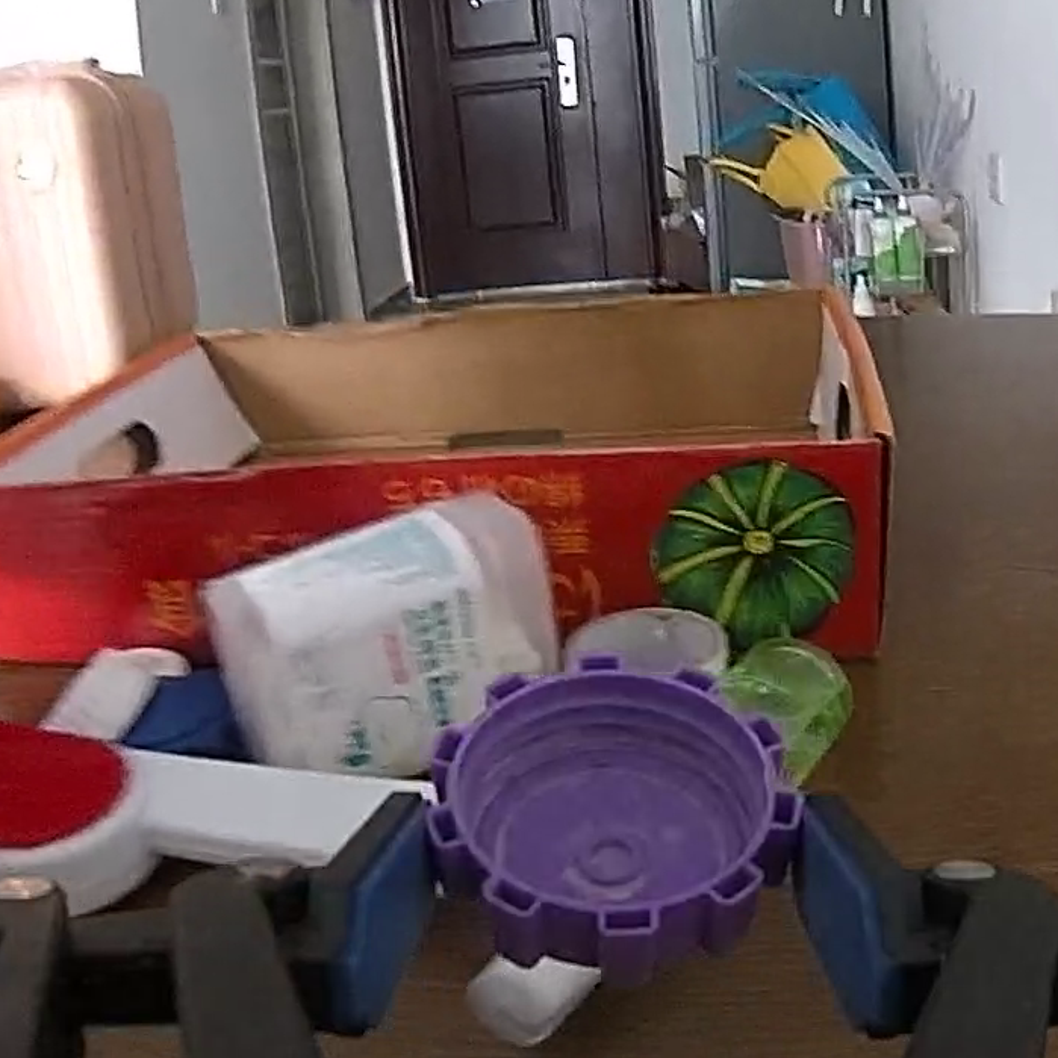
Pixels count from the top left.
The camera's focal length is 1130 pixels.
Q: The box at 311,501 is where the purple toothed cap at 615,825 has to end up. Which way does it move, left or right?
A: Left
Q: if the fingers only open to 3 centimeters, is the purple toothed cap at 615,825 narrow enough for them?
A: No
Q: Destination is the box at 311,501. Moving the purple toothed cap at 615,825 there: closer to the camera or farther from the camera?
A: Farther
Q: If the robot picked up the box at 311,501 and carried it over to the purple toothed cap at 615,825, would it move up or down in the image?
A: Down
